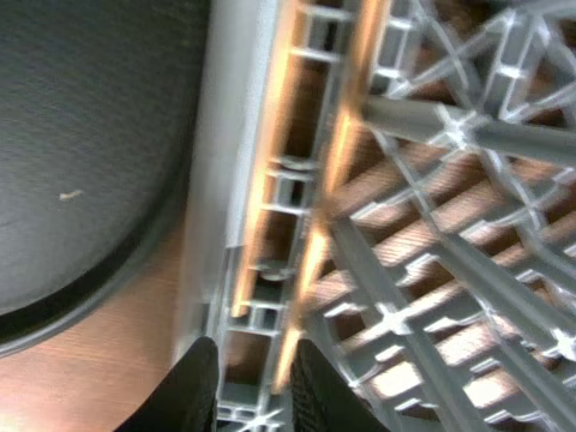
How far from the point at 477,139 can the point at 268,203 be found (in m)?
0.092

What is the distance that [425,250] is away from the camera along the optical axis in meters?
0.192

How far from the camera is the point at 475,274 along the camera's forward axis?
0.156 meters

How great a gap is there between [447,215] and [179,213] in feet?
0.425

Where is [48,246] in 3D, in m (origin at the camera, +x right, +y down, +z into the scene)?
(-0.124, 0.016, 0.191)

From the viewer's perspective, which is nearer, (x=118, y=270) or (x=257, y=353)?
(x=118, y=270)

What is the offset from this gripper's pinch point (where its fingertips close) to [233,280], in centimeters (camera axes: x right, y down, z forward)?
(-1.7, -0.5, 8.7)

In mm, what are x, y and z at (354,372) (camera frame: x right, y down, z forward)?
(33, 79, 201)

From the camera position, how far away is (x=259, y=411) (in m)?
0.208

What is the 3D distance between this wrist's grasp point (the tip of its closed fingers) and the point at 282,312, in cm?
10.1

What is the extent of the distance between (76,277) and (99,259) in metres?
0.017

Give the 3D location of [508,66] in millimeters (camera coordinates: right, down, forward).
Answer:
(90, -62, 168)

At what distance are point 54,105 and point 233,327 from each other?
0.443 ft

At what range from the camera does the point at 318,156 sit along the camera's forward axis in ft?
0.563

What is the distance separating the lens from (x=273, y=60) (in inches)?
6.10

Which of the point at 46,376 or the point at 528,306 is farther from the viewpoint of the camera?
the point at 46,376

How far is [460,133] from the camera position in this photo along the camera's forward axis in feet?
0.319

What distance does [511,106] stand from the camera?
174 millimetres

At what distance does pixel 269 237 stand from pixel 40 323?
5.02 inches

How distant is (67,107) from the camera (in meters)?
0.171

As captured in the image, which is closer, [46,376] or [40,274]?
[40,274]

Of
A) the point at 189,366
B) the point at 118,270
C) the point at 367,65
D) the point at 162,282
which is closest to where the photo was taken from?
the point at 189,366

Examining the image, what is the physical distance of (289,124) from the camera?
0.171 metres

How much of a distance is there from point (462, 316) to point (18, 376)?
0.253 metres

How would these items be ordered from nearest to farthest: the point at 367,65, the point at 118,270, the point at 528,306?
the point at 528,306
the point at 367,65
the point at 118,270

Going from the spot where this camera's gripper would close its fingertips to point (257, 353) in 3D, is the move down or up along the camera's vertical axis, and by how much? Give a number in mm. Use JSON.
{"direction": "down", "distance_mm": 41}

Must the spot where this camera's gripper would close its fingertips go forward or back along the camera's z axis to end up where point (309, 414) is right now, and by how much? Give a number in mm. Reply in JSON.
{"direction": "back", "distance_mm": 20}
